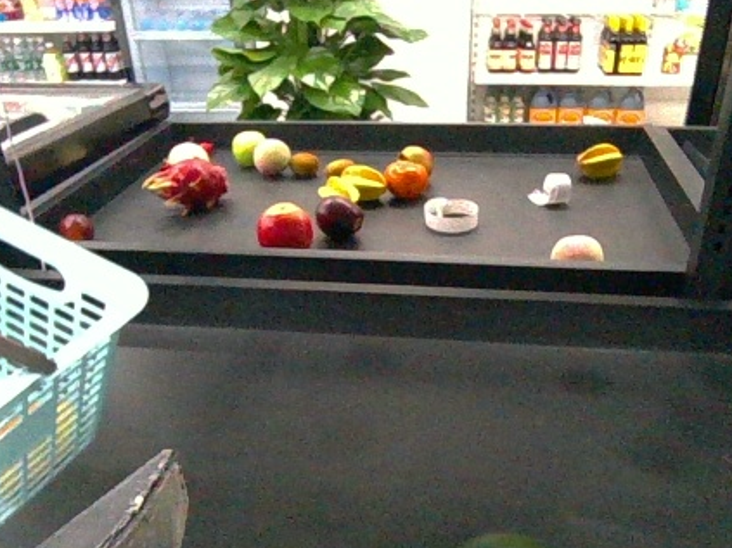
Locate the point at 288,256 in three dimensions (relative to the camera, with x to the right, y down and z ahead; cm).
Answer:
(-11.3, -2.4, 101.5)

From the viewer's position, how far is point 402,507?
2.186 ft

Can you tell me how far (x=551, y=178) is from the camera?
4.403 feet

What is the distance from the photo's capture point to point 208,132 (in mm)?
1706

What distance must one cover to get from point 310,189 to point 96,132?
449 millimetres

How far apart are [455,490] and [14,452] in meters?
0.402

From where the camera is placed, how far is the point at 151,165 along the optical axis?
62.34 inches

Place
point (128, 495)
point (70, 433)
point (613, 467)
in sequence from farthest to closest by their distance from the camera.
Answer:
1. point (613, 467)
2. point (70, 433)
3. point (128, 495)

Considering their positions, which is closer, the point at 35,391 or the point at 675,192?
the point at 35,391

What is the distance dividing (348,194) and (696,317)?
675mm

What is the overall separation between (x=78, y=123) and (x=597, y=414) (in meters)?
1.138

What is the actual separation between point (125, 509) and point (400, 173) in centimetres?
131.0

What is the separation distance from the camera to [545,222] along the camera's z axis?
50.13 inches

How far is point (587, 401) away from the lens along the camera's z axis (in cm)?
79.7

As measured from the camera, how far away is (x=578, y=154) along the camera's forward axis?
162.5 centimetres

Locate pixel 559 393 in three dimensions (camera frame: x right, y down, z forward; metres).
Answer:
(0.234, 0.144, 0.816)

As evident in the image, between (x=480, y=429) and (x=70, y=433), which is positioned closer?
(x=70, y=433)

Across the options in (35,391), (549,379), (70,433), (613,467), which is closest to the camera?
(35,391)

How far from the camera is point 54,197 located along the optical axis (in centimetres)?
124.1

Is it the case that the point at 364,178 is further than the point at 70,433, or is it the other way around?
the point at 364,178

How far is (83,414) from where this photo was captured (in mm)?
555

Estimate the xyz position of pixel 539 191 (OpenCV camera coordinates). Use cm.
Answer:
(35.3, -16.8, 140.3)

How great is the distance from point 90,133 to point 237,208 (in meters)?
0.340
